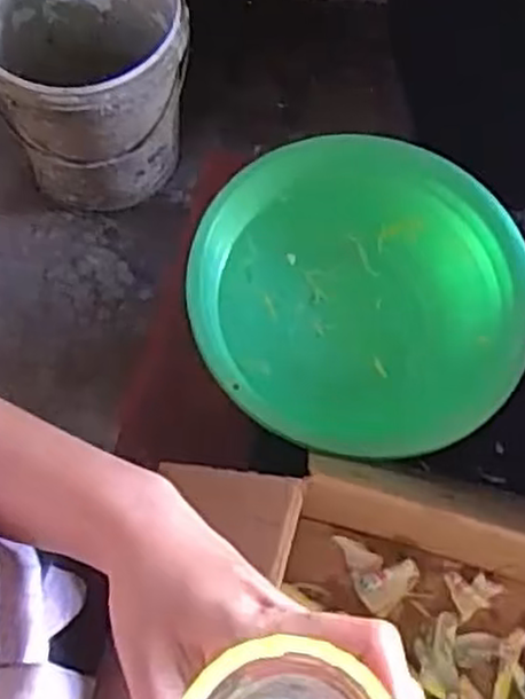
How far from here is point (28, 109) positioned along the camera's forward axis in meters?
1.12

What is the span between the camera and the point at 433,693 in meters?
0.56

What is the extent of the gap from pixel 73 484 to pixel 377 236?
0.35 metres

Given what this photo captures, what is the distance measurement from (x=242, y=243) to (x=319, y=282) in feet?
0.22

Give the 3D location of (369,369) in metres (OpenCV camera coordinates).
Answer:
(0.075, 0.013, 0.598)

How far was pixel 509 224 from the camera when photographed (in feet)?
1.94

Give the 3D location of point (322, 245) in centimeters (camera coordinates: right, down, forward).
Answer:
(4.6, -8.0, 63.0)

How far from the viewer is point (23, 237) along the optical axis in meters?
1.41

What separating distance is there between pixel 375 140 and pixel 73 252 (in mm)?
876

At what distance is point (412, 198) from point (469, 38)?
909 mm

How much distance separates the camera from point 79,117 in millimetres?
1152

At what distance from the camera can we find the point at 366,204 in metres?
0.62

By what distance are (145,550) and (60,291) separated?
1114 mm

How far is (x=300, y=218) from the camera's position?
62.5cm

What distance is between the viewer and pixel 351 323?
2.033ft

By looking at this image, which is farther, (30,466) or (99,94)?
(99,94)

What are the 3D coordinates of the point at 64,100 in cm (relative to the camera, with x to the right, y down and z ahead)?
(-27.3, -34.4, 110.2)

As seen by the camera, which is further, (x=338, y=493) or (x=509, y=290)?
(x=509, y=290)

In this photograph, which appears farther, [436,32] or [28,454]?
[436,32]

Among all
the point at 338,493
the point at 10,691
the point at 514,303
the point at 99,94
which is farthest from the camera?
the point at 99,94

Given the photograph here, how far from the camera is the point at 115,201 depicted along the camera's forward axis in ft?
4.58

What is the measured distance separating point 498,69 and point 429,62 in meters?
0.12

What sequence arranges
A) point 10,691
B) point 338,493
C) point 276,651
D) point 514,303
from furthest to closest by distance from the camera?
point 514,303 → point 338,493 → point 10,691 → point 276,651
